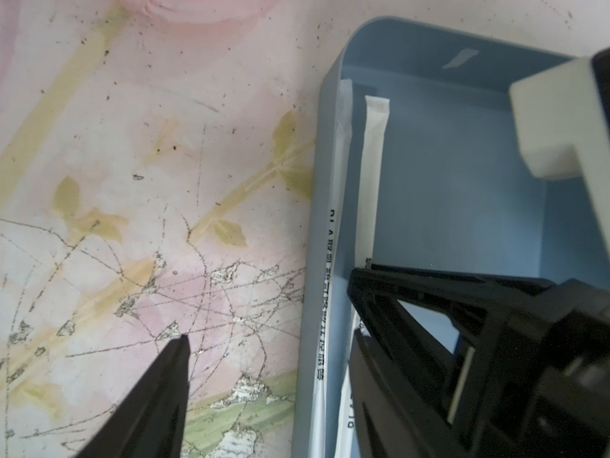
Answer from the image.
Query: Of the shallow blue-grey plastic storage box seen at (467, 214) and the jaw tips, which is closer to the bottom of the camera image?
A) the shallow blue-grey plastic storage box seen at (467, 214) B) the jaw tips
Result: B)
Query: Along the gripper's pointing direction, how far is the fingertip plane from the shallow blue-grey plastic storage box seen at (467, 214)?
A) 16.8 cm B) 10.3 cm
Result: B)
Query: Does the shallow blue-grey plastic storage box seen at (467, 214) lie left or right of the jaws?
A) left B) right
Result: B)
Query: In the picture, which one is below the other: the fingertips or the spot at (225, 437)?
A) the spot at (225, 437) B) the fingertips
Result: A)
